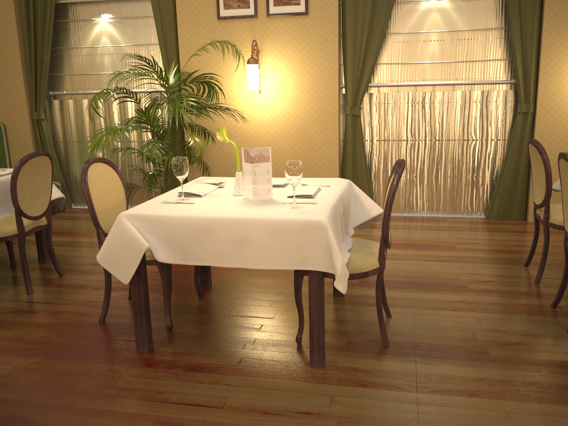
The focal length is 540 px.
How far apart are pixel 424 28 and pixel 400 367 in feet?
12.4

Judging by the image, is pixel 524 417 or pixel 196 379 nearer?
pixel 524 417

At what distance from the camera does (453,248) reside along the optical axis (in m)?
4.47

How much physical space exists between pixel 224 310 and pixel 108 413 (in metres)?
1.13

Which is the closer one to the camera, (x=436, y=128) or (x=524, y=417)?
(x=524, y=417)

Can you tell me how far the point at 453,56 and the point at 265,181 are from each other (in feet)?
10.8

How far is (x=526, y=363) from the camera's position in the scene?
2622 millimetres

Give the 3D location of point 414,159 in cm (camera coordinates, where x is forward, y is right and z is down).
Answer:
(552, 133, -54)

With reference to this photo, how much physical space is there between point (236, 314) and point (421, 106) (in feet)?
10.4

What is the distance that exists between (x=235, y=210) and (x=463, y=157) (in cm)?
350

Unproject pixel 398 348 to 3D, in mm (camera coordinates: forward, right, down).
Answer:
(2801, 590, 700)

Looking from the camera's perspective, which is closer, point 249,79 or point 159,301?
point 159,301

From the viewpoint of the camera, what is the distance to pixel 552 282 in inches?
144

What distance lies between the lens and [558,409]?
2246 millimetres

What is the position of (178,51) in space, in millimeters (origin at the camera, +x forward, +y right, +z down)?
(5651, -1097, -1691)

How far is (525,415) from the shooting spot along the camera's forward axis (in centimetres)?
221

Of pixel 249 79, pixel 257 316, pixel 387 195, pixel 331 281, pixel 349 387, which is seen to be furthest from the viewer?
pixel 249 79

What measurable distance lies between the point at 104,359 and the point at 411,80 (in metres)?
4.00

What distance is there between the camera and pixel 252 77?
518 centimetres

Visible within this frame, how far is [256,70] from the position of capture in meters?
5.18

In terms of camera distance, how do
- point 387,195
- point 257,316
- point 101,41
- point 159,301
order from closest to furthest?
1. point 387,195
2. point 257,316
3. point 159,301
4. point 101,41

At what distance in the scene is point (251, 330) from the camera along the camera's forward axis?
306 centimetres

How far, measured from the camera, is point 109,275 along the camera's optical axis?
10.4 ft
